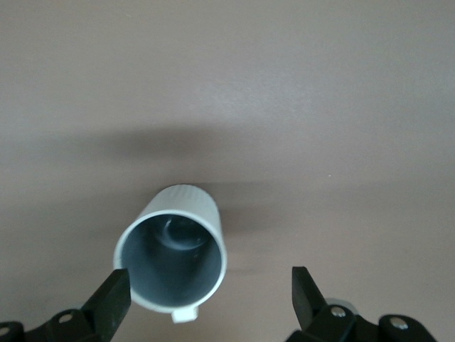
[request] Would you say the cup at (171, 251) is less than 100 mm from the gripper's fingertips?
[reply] Nope
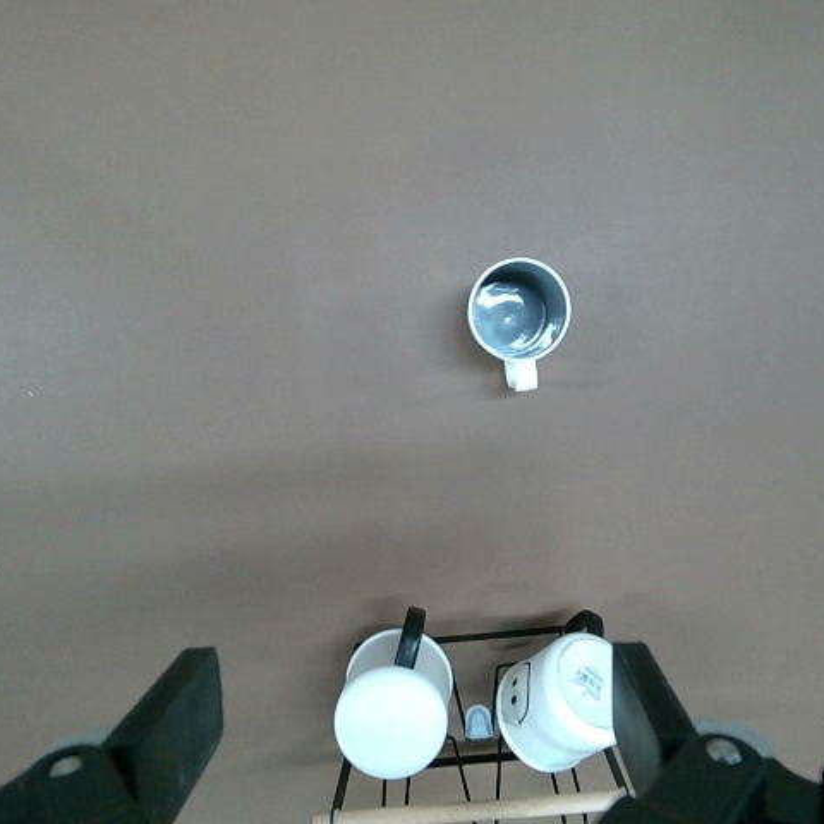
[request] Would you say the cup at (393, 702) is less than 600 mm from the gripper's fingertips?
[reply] Yep
